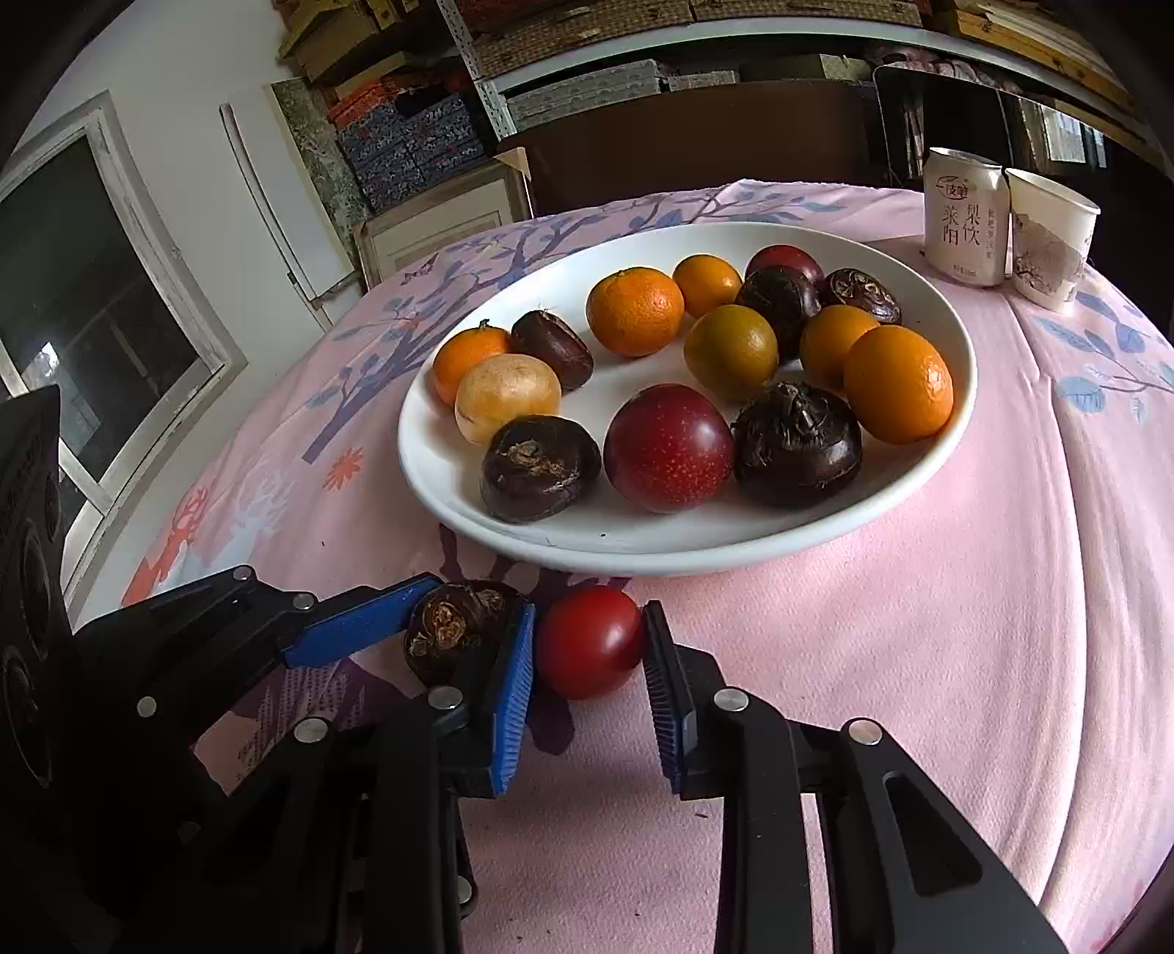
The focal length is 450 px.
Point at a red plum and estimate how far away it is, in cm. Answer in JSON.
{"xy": [668, 448], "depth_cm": 12.3}
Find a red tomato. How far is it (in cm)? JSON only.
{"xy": [589, 641], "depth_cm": 10.8}
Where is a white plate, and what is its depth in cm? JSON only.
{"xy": [734, 547], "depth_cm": 9.7}
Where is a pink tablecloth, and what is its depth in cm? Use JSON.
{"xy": [954, 624], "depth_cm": 9.7}
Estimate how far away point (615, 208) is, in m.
0.434
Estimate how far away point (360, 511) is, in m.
0.213
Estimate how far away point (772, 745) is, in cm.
6.5
